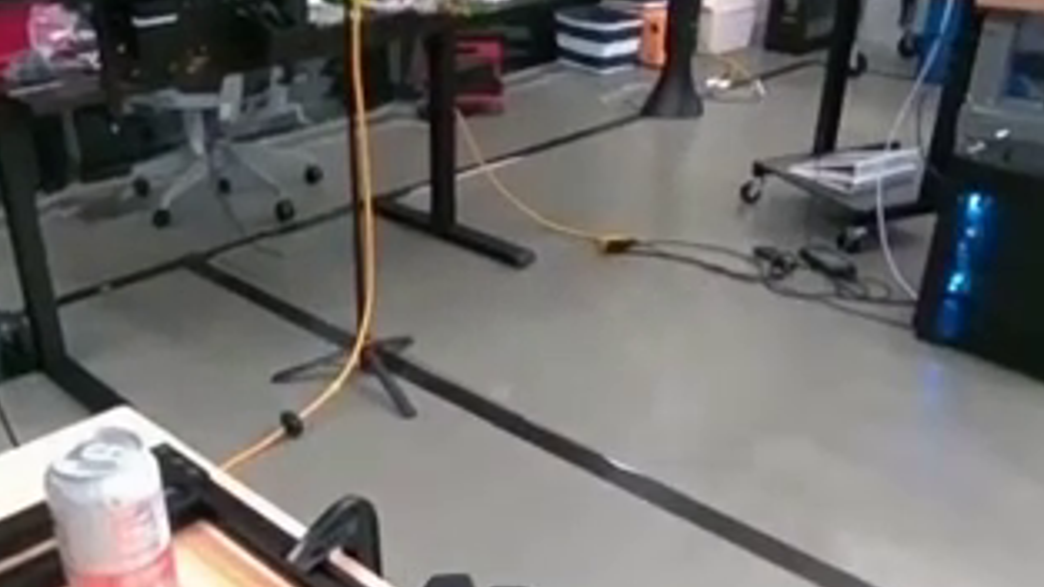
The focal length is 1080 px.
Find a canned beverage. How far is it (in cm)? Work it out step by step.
Pixel: (98, 485)
Endpoints: (60, 551), (170, 524)
Size in pixels = sqrt((170 - 60)^2 + (551 - 524)^2) = 113 px
True size: about 6.6 cm
Depth = focal length * true size / size in pixels = 1080 * 6.6 / 113 = 63.1 cm
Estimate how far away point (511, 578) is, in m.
2.065
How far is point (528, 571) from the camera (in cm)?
208.3
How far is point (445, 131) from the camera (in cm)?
344.9
